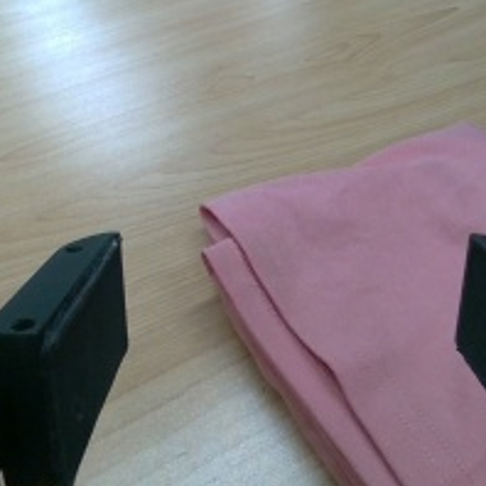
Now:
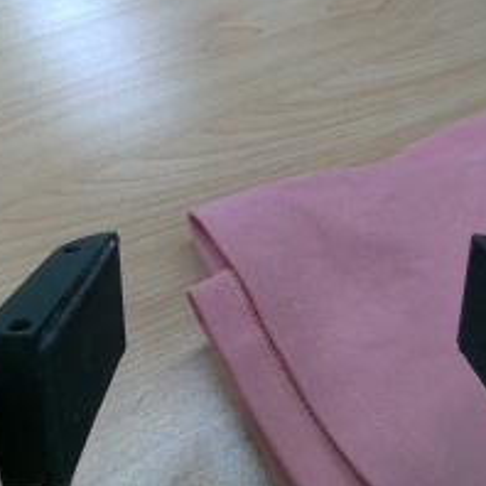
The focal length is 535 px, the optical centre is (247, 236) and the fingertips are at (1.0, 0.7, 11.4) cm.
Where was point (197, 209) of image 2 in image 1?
[207, 202]
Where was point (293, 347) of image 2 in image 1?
[285, 299]
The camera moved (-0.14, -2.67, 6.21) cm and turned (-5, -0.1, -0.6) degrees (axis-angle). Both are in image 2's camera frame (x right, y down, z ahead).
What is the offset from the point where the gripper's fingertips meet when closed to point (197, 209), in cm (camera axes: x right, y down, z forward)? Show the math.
Match in image 1: (207, 202)
Lens distortion: small
With the camera's turn undone = (207, 202) rotated by (5, 0.1, 0.6) degrees = (208, 154)
Disparity in y = 154 - 209 = -55 px
Pixels from centre = 154 - 236 = -82 px
Depth = (focal length * move down - pixels from centre * move ahead) / disparity = (535 * (-2.67) - (-82) * 6.21) / (-55) = (-1428.45 - (-509.22)) / (-55) = -919.23 / (-55) = 16.7 cm
Right of the camera = (x - centre x) * depth / focal length = (197 - 247) * 16.7 / 535 = -1.6 cm
Down from the camera = (y - centre y) * depth / focal length = (209 - 236) * 16.7 / 535 = -0.8 cm
From the fingertips = (right, down, depth) - fingertips = (-1.6, -0.8, 16.7) - (1.0, 0.7, 11.4) = (-2.6, -1.5, 5.3) cm
If I closed now, would that point be between the fingertips? no
